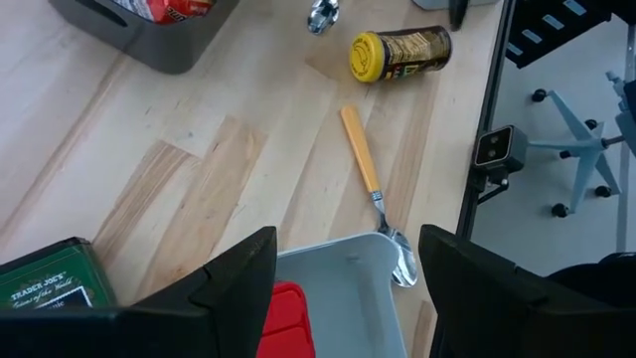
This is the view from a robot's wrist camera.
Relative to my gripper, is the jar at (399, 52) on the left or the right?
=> right
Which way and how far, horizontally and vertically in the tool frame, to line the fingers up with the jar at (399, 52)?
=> right: 69 millimetres, up: 68 millimetres
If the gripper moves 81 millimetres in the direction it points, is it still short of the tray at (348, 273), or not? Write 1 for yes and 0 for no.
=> 1
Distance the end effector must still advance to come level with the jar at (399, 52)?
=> 256 millimetres
